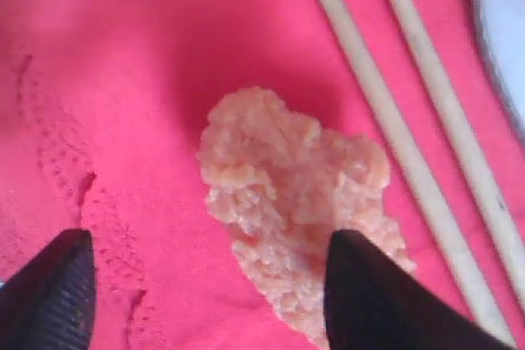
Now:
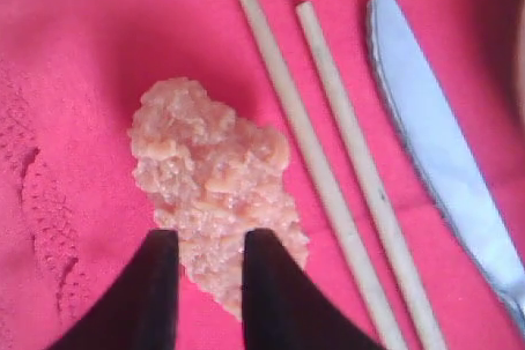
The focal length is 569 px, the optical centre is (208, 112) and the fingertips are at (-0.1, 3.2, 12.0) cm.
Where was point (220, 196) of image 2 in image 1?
[310, 227]
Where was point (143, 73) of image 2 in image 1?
[208, 83]
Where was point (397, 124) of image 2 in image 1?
[513, 117]
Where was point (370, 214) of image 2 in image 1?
[485, 226]
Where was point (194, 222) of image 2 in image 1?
[281, 258]
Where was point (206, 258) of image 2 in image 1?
[296, 295]
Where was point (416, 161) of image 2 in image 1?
out of view
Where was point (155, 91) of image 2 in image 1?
[224, 108]
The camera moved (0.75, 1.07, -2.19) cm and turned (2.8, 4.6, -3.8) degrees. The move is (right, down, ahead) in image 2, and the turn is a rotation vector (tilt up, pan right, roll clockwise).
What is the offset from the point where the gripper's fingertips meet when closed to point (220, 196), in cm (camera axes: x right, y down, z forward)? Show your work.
Match in image 1: (310, 227)
Lens distortion: small
Without the rotation = (310, 227) rotated by (-2.8, -4.6, 3.8) degrees = (256, 260)
Disparity in y = 260 - 196 = 64 px
Pixels from centre = 260 - 112 = 148 px
Depth = (focal length * move down - pixels from centre * move ahead) / disparity = (569 * 1.07 - 148 * (-2.19)) / 64 = (608.83 - (-324.12)) / 64 = 932.95 / 64 = 14.6 cm
Right of the camera = (x - centre x) * depth / focal length = (220 - 208) * 14.6 / 569 = 0.3 cm
Down from the camera = (y - centre y) * depth / focal length = (196 - 112) * 14.6 / 569 = 2.2 cm
Offset = (right, down, depth) - fingertips = (0.3, 2.2, 14.6) - (-0.1, 3.2, 12.0) = (0.4, -1.0, 2.6) cm
Is that point where the fingertips would close? no
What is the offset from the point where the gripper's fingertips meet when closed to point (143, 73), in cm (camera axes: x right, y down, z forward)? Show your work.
Match in image 1: (208, 83)
Lens distortion: small
Without the rotation = (208, 83) rotated by (-2.8, -4.6, 3.8) degrees = (163, 109)
Disparity in y = 109 - 73 = 36 px
Pixels from centre = 109 - 112 = -3 px
Depth = (focal length * move down - pixels from centre * move ahead) / disparity = (569 * 1.07 - (-3) * (-2.19)) / 36 = (608.83 - 6.57) / 36 = 602.26 / 36 = 16.7 cm
Right of the camera = (x - centre x) * depth / focal length = (143 - 208) * 16.7 / 569 = -1.9 cm
Down from the camera = (y - centre y) * depth / focal length = (73 - 112) * 16.7 / 569 = -1.1 cm
Offset = (right, down, depth) - fingertips = (-1.9, -1.1, 16.7) - (-0.1, 3.2, 12.0) = (-1.8, -4.3, 4.7) cm
Is that point where the fingertips would close? no
